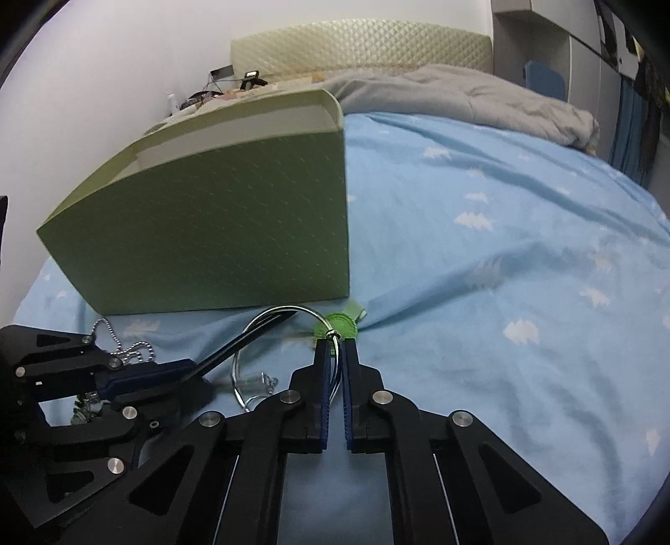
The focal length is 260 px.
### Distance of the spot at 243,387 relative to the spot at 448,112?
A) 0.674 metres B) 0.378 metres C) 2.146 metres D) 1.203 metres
A)

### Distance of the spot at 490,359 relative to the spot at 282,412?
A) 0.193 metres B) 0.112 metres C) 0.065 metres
B)

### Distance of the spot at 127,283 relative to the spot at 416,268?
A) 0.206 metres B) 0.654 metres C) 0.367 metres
A)

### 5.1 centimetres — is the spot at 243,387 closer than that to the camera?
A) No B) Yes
A)

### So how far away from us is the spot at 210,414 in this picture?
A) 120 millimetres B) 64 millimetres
B)

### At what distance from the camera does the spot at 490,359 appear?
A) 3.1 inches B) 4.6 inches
B)

